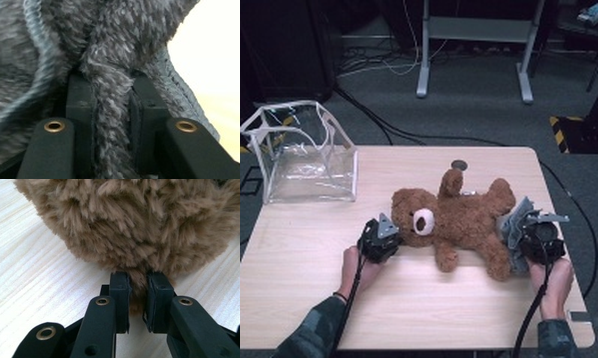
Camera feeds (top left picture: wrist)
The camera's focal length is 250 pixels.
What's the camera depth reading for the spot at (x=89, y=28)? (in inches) 3.5in, roughly.
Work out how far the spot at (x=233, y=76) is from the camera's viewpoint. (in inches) Its depth is about 7.9in.
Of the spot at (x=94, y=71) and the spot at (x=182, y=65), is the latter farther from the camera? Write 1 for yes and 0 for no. 1
